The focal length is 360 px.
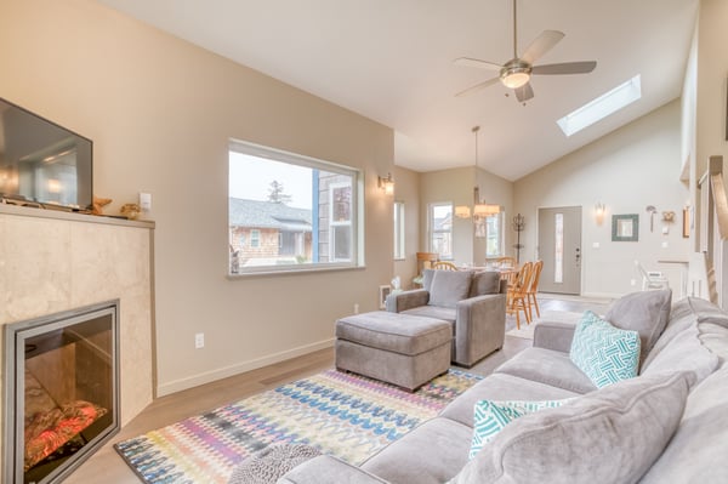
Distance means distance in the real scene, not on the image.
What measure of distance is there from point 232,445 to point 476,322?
7.48 ft

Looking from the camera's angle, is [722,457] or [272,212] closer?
[722,457]

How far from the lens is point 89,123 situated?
247 centimetres

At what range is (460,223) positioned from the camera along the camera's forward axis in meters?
7.54

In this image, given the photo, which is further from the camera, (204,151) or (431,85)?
(431,85)

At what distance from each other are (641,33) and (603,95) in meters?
1.70

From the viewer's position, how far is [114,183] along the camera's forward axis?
258 centimetres

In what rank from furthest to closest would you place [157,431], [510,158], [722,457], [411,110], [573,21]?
[510,158] > [411,110] > [573,21] > [157,431] > [722,457]

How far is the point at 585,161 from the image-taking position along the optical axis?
8.12 meters

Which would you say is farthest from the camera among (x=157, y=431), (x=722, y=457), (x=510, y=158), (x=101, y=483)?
(x=510, y=158)

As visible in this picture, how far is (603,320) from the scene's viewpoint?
2102mm

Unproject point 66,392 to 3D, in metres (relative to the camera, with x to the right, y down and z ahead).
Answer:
(-1.67, 0.84, 2.02)

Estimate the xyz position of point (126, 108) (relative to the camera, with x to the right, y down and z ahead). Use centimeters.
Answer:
(-175, -98, 265)

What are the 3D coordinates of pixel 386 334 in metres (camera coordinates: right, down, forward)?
(0.18, 0.75, 2.93)

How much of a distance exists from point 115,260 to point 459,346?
9.30 ft

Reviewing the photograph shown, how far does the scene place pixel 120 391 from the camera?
231 cm

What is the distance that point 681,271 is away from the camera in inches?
275

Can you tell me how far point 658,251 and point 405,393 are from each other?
732 centimetres

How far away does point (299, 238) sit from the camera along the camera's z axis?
409cm

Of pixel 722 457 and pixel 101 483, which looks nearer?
pixel 722 457

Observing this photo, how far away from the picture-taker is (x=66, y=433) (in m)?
1.93

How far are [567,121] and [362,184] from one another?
5094 mm

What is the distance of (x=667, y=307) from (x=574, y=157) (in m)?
7.45
